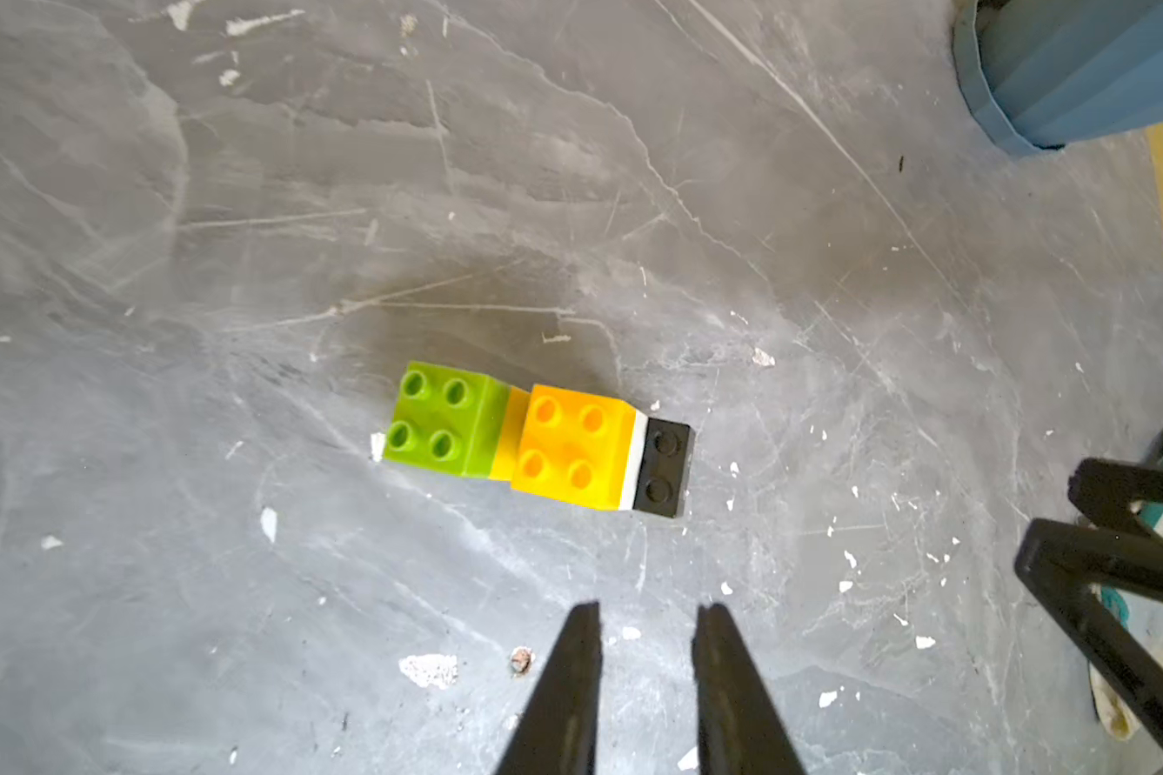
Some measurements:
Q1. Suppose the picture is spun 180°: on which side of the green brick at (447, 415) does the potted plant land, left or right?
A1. Left

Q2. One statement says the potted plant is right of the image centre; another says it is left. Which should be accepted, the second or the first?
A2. The first

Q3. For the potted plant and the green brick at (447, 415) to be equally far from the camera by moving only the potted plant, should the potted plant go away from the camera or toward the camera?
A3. Toward the camera

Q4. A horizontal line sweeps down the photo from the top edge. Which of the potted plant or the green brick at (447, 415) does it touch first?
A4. The potted plant

